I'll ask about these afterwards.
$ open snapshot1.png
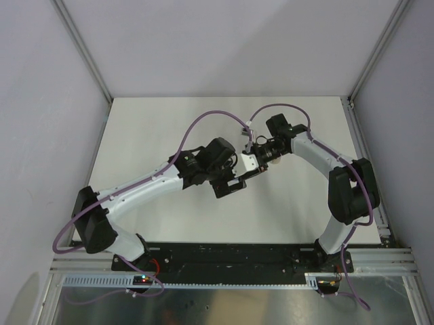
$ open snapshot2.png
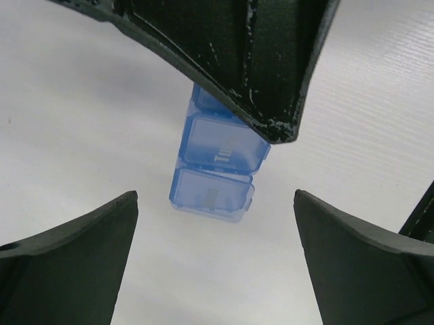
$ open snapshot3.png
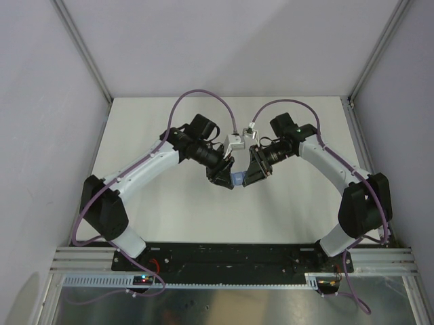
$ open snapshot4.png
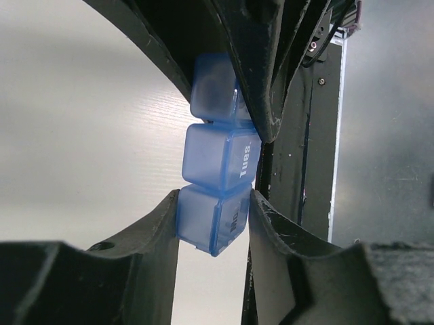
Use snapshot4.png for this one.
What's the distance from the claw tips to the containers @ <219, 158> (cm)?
4.7 cm

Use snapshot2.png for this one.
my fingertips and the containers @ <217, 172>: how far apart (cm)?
2.8 cm

